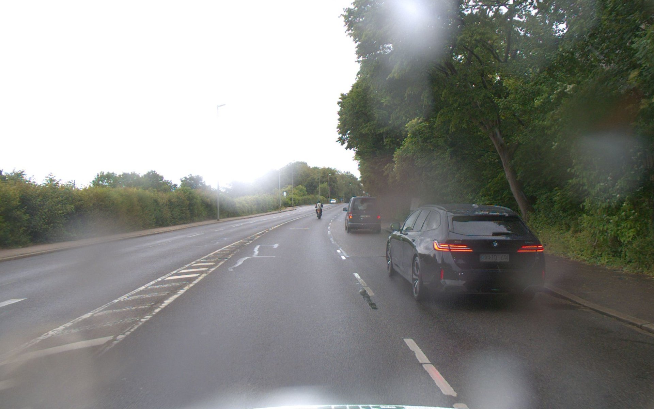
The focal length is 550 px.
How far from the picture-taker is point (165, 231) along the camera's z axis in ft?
107

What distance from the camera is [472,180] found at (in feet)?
76.6

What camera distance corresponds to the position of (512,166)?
19168mm

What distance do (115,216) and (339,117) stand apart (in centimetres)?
2259

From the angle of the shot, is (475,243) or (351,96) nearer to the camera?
(475,243)

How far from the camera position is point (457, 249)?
7551 mm

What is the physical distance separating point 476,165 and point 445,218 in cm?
1856

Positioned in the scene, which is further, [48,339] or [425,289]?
[425,289]

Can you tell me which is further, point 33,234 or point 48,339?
point 33,234

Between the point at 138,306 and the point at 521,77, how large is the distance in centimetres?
1146

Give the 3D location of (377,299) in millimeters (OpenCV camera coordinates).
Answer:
(727, 1485, 8755)

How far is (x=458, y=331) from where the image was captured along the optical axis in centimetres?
741

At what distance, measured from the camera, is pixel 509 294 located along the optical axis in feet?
24.5

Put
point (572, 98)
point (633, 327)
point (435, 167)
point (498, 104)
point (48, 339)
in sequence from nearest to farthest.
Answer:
point (48, 339) → point (633, 327) → point (572, 98) → point (498, 104) → point (435, 167)

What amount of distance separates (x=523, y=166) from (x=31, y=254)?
16989 mm

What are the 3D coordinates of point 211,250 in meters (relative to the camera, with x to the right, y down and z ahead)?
(-3.72, 1.44, 16.96)

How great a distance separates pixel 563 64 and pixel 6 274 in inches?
580

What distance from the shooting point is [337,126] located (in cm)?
5279

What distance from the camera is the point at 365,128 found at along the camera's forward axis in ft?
150

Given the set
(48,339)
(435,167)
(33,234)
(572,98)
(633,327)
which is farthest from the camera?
(435,167)

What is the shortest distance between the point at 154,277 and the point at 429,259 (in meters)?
6.00

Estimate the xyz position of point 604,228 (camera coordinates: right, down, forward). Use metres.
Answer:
(6.11, 0.59, 12.37)

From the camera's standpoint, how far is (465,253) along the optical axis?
24.8 ft
